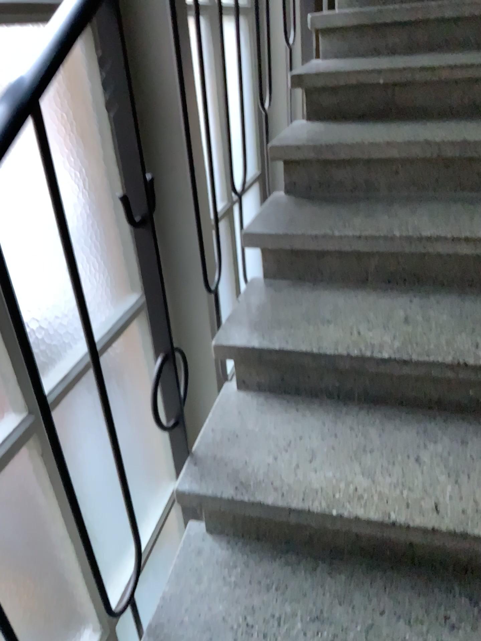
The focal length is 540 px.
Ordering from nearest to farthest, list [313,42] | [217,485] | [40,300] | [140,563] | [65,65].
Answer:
[217,485] < [40,300] < [65,65] < [140,563] < [313,42]

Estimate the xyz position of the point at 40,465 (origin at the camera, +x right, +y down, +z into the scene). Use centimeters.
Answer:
(-48, 37, 131)

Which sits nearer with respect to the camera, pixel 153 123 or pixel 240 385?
pixel 240 385

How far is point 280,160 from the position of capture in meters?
1.70

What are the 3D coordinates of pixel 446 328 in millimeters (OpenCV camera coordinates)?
(477, 34, 1243)

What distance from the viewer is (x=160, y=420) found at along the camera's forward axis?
123cm

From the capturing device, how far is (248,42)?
2.86 meters

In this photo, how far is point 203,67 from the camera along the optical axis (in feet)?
7.05

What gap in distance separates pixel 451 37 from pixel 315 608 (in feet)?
6.18

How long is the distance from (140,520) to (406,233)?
1395mm

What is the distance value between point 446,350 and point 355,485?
0.36 m

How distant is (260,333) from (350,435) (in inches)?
12.5

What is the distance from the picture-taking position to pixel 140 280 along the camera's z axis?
3.67 feet

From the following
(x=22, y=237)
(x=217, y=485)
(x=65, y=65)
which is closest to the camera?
(x=217, y=485)

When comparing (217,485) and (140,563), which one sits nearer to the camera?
(217,485)

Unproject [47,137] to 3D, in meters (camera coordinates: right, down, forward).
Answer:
(-0.54, -0.49, 1.50)

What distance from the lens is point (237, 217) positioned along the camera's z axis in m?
2.70

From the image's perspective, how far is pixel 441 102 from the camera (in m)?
1.76

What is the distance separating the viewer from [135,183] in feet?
3.02

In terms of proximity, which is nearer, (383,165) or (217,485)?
(217,485)

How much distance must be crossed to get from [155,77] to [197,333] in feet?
2.80

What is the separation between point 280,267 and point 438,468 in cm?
70

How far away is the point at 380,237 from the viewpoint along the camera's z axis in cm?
143
